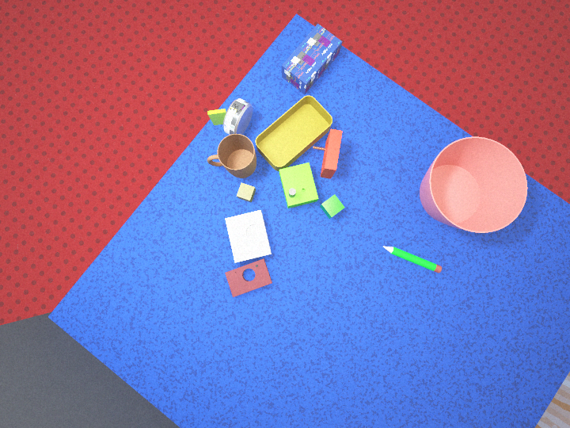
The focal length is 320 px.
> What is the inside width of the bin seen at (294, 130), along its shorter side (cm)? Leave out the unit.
9
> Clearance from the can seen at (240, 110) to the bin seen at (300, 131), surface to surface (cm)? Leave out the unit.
4
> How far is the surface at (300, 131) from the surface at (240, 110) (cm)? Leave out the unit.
16
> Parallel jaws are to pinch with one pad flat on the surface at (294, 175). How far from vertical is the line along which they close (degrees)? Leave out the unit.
0
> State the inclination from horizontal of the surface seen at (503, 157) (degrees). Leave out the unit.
78
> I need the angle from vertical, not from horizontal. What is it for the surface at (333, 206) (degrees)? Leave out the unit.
90
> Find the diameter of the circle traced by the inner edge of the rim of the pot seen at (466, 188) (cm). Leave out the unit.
19
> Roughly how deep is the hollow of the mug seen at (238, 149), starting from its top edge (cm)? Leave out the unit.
9
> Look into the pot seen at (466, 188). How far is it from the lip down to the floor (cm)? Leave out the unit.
11
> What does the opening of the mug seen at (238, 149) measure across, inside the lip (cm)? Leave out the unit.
8
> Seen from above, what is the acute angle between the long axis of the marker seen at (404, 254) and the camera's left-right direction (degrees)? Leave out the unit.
22
